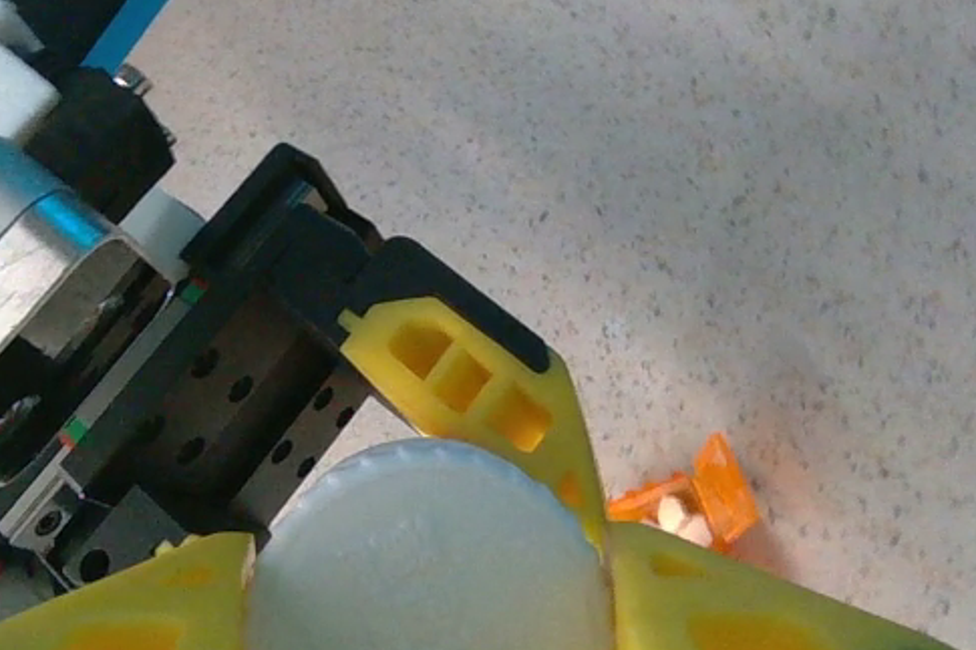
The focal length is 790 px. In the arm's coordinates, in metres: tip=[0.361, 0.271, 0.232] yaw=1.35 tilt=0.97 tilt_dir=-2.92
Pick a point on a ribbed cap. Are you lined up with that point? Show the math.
Ribbed cap: pixel (427, 598)
Going straight down, the gripper lands at: (431, 574)
Offset right in the picture ≈ 0.007 m
Offset up in the picture ≈ -0.004 m
Picture right, in the arm's axes = (cos(yaw), sin(yaw)) = (cos(1.35), sin(1.35)) = (0.219, 0.976)
Picture up, in the arm's axes = (-sin(yaw), cos(yaw)) = (-0.976, 0.219)
Move = offset right × picture right + offset up × picture up = 0.007 × (0.219, 0.976) + (-0.004) × (-0.976, 0.219) = (0.005, 0.006) m
Target = tip + move = (0.361, 0.271) + (0.005, 0.006) = (0.366, 0.277) m
Length of the move = √(0.005² + 0.006²) = 0.008 m
Lined up (within 0.02 m)? 0.008 < 0.02, so yes
